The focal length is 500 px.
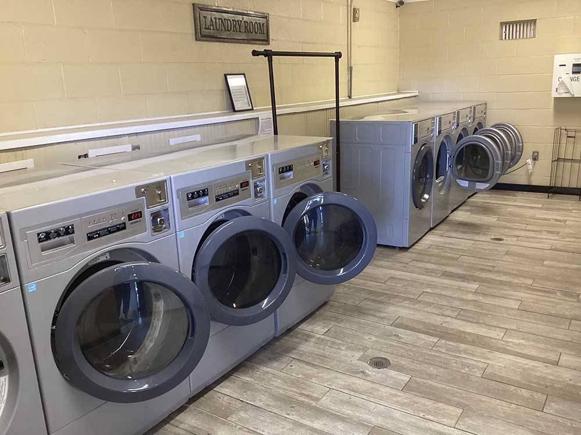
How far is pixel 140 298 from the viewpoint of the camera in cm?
193

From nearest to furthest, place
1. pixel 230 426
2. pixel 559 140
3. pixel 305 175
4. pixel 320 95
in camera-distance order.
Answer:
pixel 230 426
pixel 305 175
pixel 320 95
pixel 559 140

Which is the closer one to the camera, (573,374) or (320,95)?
(573,374)

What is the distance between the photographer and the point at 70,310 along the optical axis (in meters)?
1.66

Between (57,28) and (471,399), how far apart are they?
9.08ft

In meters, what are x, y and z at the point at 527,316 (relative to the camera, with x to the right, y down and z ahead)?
(1.44, 0.60, 3.04)

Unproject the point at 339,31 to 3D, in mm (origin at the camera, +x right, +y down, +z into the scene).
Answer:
(485, -1840, 4945)

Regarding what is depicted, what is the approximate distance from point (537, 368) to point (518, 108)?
4.18 metres

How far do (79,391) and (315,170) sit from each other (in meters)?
1.70

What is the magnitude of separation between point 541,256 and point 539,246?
23 cm

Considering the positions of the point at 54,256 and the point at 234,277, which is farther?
the point at 234,277

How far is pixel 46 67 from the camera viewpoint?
2.61m

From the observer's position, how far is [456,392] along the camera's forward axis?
7.70 ft

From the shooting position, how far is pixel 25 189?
1.87 meters

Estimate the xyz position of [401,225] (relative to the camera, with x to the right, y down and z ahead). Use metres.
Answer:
(0.93, 0.07, 4.16)

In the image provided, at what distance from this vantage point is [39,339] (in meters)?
1.65

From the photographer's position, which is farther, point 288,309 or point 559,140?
point 559,140

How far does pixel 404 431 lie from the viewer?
2098mm

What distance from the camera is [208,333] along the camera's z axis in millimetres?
2023

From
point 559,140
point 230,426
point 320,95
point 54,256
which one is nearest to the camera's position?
point 54,256

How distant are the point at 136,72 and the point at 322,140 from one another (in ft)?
3.97

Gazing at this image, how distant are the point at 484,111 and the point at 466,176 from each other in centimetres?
134

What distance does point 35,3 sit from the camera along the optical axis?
8.26 feet
